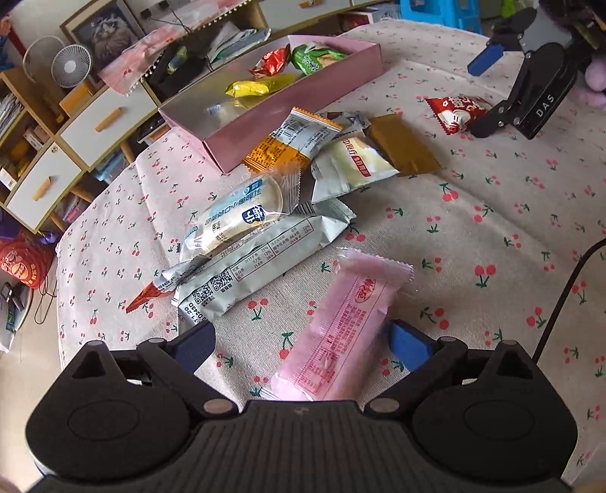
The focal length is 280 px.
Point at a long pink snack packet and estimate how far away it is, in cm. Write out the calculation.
Location: (343, 330)
Endpoints: (312, 317), (376, 352)
Apparent size = sqrt((376 - 312)^2 + (352 - 317)^2) = 73 px
Actual size ≈ 3.7 cm
Distance from the camera = focal length * actual size / apparent size = 280 * 3.7 / 73 = 14.2 cm
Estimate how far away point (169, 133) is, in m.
0.373
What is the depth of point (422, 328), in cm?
14.5
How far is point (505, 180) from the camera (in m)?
0.175
